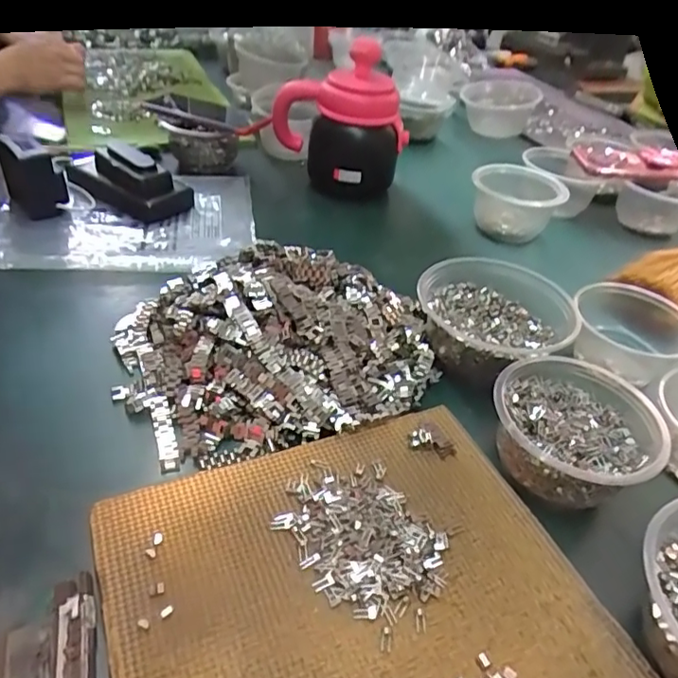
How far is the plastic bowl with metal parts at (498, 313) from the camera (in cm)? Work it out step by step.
Opposite edges: (425, 324), (581, 324)
Real span ≈ 13.9 cm
Span in pixels = 581 - 425 = 156 px
Focal length ≈ 570 px
Depth = focal length · real span / span in pixels = 570 · 13.9 / 156 = 50.8 cm
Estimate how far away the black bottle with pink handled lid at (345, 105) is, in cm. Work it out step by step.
Opposite edges: (298, 79), (373, 198)
Real span ≈ 18.0 cm
Span in pixels = √((373 - 298)² + (198 - 79)²) = 141 px
Depth = focal length · real span / span in pixels = 570 · 18.0 / 141 = 72.8 cm
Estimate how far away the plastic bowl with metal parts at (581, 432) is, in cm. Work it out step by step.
Opposite edges: (495, 433), (670, 433)
Real span ≈ 12.6 cm
Span in pixels = 670 - 495 = 175 px
Depth = focal length · real span / span in pixels = 570 · 12.6 / 175 = 41.0 cm
